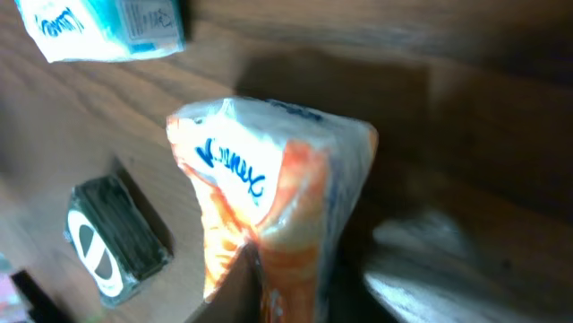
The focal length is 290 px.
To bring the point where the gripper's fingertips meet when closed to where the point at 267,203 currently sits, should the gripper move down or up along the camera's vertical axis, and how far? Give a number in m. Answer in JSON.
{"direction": "up", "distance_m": 0.025}

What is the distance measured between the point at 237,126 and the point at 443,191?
53 mm

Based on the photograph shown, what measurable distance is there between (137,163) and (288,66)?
0.356ft

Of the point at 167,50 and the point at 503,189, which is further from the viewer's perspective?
the point at 167,50

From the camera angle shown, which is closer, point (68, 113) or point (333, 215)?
point (333, 215)

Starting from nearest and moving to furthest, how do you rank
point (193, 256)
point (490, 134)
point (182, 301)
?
1. point (490, 134)
2. point (193, 256)
3. point (182, 301)

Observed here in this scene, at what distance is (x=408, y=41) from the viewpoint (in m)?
0.065

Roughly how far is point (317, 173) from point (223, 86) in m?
0.054

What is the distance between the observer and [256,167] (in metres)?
0.069

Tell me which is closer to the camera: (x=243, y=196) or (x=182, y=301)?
(x=243, y=196)

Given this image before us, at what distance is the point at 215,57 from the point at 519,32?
0.267ft

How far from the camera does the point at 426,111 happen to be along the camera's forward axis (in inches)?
2.64

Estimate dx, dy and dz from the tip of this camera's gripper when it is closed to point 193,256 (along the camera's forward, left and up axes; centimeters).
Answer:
(5.6, 4.7, -1.5)

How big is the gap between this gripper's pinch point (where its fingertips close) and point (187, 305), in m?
0.114

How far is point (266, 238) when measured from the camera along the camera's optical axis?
69 mm

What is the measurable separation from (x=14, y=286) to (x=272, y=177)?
0.679 meters

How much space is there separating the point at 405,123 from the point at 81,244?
200mm

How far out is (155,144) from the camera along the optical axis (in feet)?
0.450

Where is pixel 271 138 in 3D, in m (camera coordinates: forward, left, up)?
(0.067, 0.003, 0.005)

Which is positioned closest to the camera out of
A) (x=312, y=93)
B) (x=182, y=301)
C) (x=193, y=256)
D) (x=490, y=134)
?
(x=490, y=134)

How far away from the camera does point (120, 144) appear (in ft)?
0.514

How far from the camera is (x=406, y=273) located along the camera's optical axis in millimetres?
84

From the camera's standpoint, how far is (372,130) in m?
0.072

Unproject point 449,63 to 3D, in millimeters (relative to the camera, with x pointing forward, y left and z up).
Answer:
(62, -35, 21)

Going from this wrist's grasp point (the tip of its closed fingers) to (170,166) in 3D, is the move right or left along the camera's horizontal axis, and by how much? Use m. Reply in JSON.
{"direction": "left", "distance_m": 0.053}

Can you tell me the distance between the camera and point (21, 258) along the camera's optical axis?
1.604 feet

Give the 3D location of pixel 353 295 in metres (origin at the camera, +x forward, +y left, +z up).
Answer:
(0.060, -0.014, -0.028)
